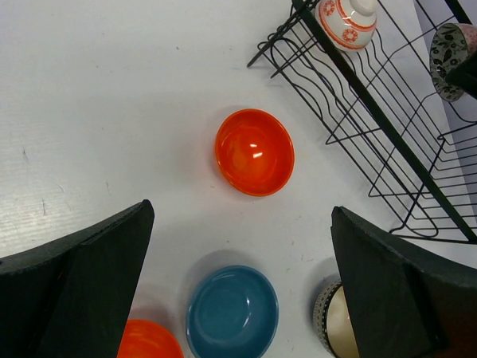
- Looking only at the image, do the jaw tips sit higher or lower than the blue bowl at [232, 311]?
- The jaw tips are higher in the image.
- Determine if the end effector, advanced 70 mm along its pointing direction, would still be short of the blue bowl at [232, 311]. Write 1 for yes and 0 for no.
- 0
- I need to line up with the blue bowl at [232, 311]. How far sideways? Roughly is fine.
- Maybe 2 cm to the left.
